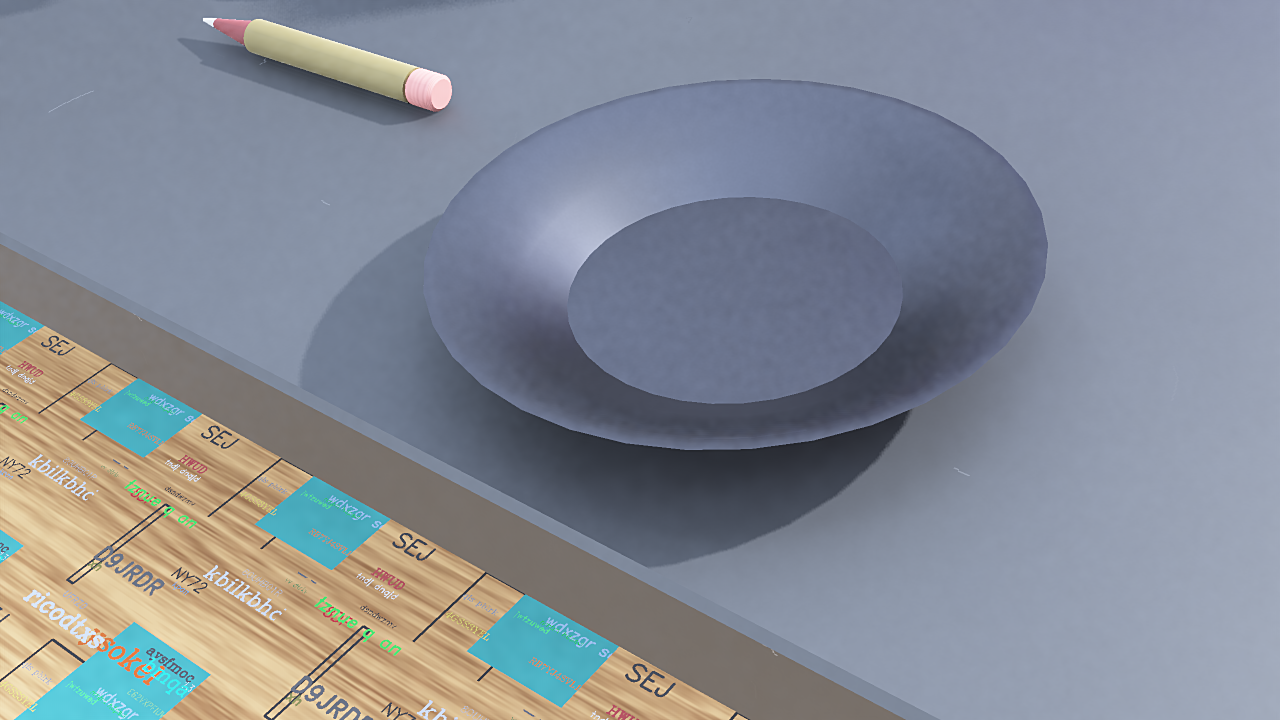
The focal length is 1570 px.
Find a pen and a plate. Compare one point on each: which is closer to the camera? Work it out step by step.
Pen: pixel (340, 62), depth ≈ 45.8 cm
Plate: pixel (735, 264), depth ≈ 37.3 cm
Depths: 37.3 < 45.8
Closer to the camera: plate
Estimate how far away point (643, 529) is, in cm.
31.5
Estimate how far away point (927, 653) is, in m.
0.285
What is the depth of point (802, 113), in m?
0.400
